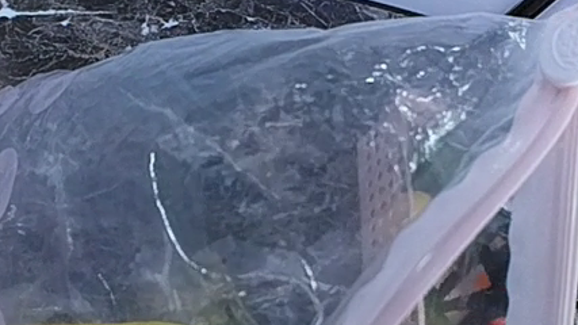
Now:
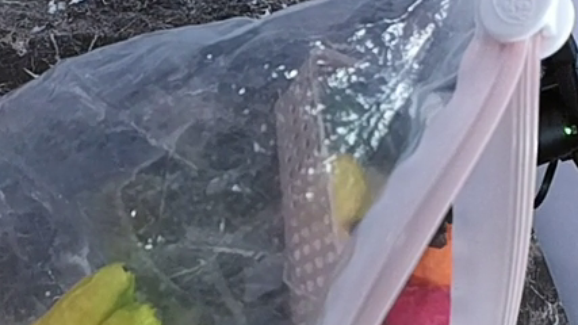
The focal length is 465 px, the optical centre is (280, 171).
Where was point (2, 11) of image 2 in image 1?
[95, 28]
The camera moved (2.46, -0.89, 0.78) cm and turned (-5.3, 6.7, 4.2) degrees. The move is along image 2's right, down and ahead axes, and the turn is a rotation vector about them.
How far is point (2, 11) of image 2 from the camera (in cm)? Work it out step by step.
Same point in image 1: (95, 28)
Lens distortion: too large to triangulate
Depth ≈ 34.8 cm
